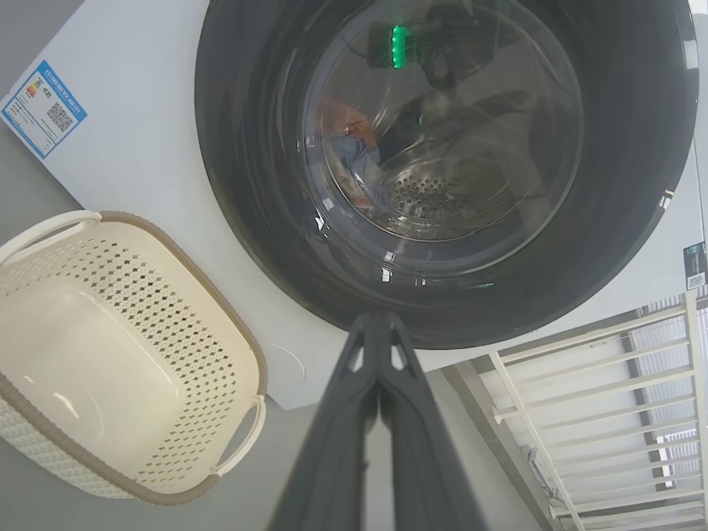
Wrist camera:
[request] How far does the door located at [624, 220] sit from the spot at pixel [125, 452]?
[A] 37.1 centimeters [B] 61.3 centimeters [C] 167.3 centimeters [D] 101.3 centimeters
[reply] B
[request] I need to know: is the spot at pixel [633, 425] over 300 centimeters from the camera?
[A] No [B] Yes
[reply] A
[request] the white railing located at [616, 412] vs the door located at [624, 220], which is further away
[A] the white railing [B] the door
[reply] A
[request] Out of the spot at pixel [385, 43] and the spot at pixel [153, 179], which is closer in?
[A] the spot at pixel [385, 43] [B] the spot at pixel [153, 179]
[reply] A
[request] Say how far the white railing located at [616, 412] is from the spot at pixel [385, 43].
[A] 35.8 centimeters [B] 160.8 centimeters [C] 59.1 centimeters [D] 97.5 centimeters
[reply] B
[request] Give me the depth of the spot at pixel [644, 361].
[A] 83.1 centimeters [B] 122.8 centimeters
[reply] B
